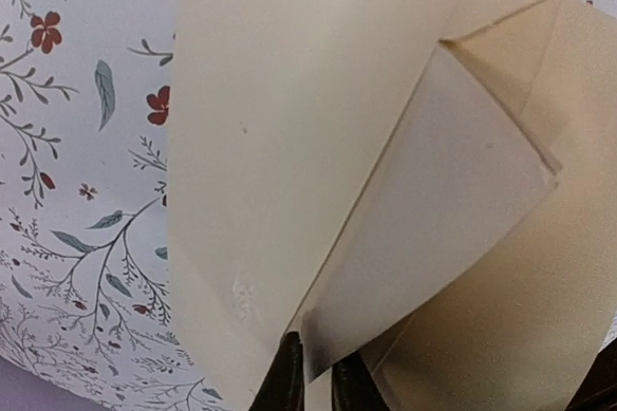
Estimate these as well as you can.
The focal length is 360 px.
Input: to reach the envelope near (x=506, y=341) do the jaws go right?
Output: yes
